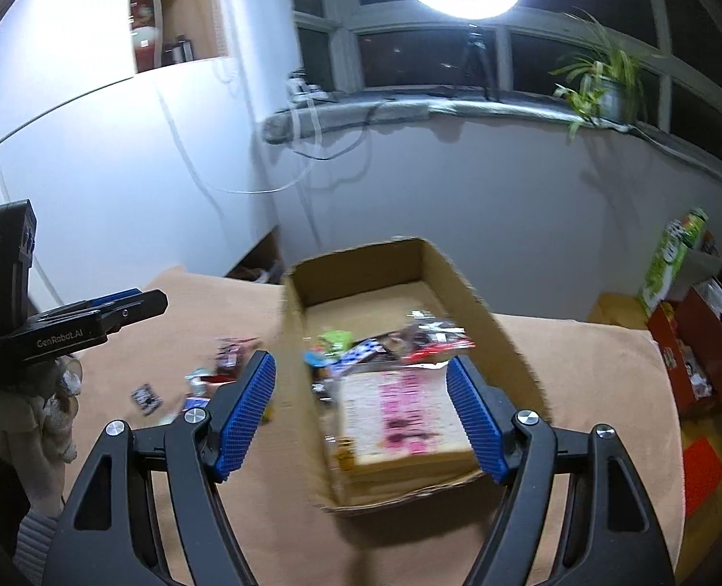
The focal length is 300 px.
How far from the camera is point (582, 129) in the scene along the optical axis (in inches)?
16.15

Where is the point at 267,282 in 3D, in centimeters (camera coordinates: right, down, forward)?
(-28.7, -3.1, 88.0)

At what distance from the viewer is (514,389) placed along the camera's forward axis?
0.204 metres

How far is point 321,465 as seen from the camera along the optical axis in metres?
0.195

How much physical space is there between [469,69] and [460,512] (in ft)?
2.503

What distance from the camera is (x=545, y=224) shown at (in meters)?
0.581

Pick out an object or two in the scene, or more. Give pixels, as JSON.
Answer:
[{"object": "open cardboard box", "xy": [299, 323]}, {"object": "potted plant", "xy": [601, 88]}]

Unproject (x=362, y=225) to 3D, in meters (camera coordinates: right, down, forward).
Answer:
(0.005, -0.177, 0.760)

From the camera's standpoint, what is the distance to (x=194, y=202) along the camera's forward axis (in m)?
0.548

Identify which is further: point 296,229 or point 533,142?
point 296,229

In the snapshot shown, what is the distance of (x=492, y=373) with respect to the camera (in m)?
0.236

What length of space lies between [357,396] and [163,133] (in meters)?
0.588

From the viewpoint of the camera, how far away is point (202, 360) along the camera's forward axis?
31.2 cm

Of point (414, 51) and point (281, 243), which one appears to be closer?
point (281, 243)

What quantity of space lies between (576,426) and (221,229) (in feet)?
2.461

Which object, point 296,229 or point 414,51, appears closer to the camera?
point 296,229

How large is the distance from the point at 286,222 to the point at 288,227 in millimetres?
17

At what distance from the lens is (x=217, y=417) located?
2.87 inches
